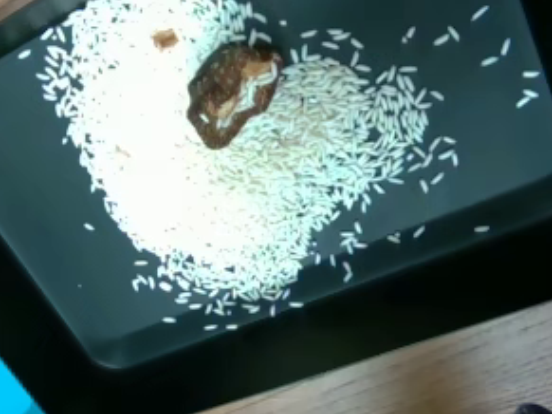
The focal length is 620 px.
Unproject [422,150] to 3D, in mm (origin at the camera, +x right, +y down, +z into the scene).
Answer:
(59, -23, 263)

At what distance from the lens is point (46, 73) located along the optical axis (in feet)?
0.823

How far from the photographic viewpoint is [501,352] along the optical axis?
310 millimetres

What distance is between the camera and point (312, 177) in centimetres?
26.9

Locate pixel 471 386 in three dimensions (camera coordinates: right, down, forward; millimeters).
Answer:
(97, 90, 320)

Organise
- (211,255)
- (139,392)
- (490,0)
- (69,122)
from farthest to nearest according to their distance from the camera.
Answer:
(139,392)
(211,255)
(69,122)
(490,0)

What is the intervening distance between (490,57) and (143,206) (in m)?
0.156

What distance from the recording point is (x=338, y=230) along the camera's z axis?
280mm

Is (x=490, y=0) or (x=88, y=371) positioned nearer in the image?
(x=490, y=0)

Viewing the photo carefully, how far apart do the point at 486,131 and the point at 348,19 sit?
73 millimetres

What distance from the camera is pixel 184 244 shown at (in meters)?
0.285

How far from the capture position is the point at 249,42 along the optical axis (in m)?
0.243

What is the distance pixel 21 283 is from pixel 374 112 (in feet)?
0.610

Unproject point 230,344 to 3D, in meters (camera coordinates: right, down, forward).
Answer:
(-0.023, 0.068, 0.305)

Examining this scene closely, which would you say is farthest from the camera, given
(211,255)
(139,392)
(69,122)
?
(139,392)

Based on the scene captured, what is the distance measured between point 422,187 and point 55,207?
0.540ft

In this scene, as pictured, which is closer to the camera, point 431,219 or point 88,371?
point 431,219

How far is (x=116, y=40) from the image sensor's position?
0.801 feet

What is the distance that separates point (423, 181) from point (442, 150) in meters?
0.015

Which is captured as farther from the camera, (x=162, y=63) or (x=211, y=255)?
(x=211, y=255)

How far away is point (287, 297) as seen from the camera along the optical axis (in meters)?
0.297

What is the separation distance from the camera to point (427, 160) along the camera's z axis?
0.264 meters

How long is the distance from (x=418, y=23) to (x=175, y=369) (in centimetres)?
19.7
